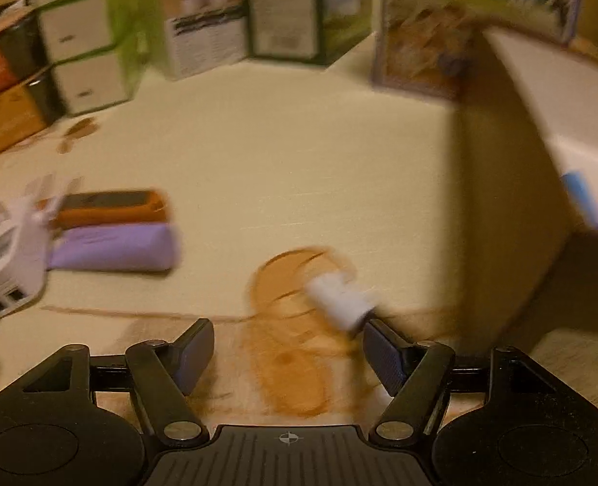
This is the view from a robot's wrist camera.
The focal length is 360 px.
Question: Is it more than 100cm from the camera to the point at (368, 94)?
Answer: No.

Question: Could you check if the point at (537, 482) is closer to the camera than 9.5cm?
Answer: Yes.

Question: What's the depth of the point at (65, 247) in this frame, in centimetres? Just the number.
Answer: 22.6

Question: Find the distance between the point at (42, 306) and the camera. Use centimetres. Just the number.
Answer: 20.1

